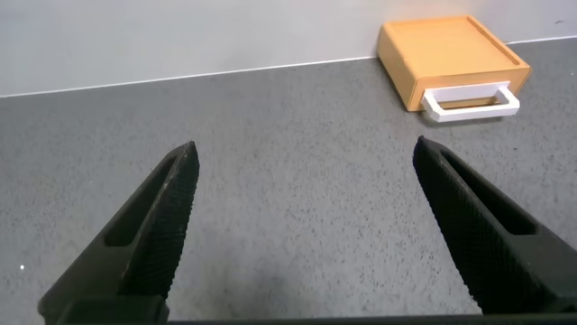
### Can you estimate how far point column 95, row 96 is from point column 536, row 198? Use m.
0.861

### What's the z-distance of point column 95, row 96 from the camera? Use m.
0.667

### Camera distance of point column 489, row 176? Use m.
0.442

### How far do you reckon point column 407, row 46 is from point column 353, row 261? Use m.
0.432

### Point column 407, row 46 and point column 353, row 261: which one is nearer to the camera?
point column 353, row 261

### Find the depth of point column 536, row 198. Use m.
0.412

### Find the real distance, not the image one, between point column 489, row 176 and point column 531, row 132. Use m.
0.140

### Work out how far point column 537, row 171 is from the camera's viewpoint. Use m.
0.441

